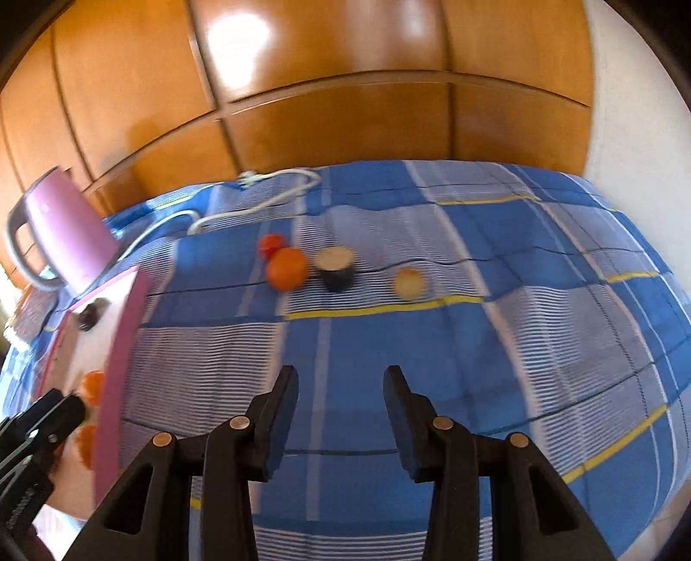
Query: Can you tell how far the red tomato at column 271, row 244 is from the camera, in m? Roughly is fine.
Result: 0.26 metres.
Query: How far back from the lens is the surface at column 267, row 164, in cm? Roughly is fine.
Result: 42 centimetres.
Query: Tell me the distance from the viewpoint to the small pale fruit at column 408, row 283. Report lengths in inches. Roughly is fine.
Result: 8 inches.
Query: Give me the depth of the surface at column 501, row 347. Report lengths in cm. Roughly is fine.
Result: 16 centimetres.
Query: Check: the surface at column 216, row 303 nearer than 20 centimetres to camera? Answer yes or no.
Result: No.
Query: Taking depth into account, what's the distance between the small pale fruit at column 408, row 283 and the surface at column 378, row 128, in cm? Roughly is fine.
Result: 33 centimetres.
